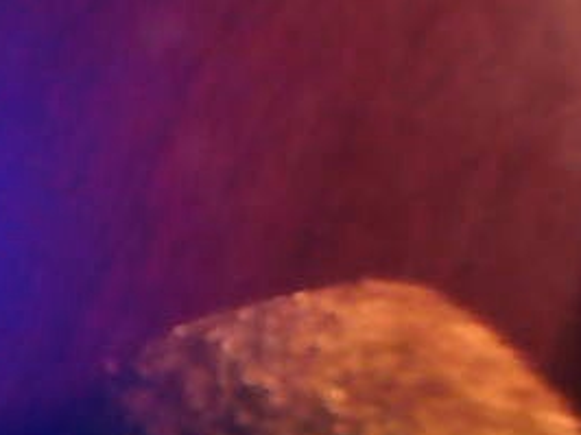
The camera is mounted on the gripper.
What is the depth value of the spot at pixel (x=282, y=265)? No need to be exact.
13 cm
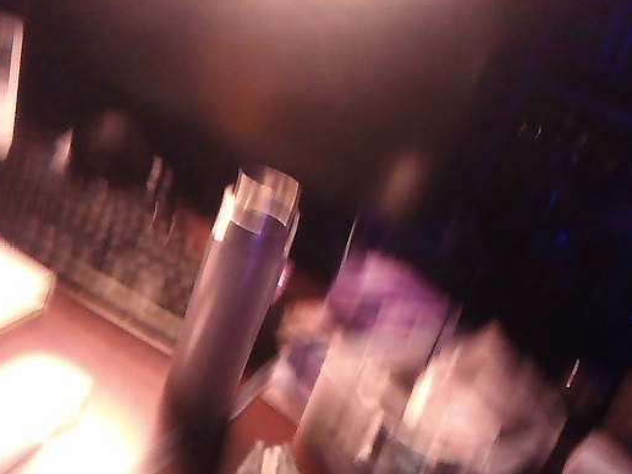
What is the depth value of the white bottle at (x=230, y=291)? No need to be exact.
46 cm
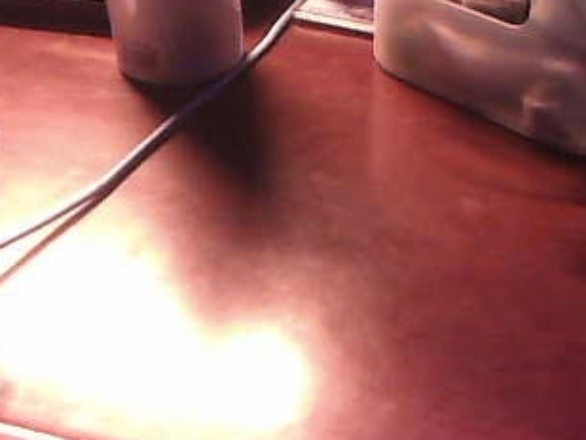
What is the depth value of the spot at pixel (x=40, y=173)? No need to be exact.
37 cm
